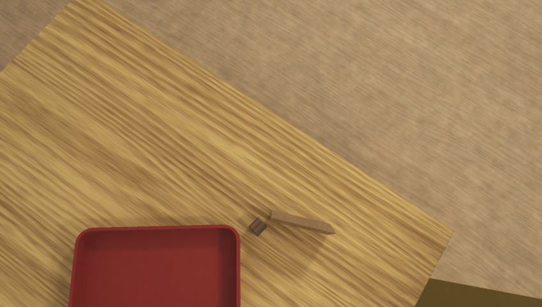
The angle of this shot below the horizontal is 75°.
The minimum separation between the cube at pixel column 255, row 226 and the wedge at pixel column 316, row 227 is 12 mm.
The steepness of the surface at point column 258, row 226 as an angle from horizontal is 0°.
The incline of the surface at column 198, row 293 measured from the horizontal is 0°.
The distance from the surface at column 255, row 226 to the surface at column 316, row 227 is 110 mm.
